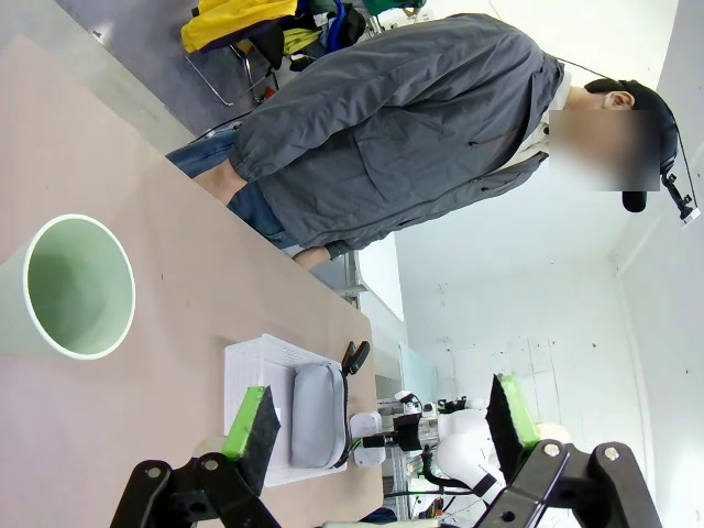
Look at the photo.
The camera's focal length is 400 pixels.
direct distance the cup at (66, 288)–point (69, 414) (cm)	14.5
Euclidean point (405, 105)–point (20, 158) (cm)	58.1
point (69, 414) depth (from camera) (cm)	30.1
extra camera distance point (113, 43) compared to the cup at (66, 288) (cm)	105.4
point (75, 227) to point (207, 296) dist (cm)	35.2
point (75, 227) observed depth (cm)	20.9
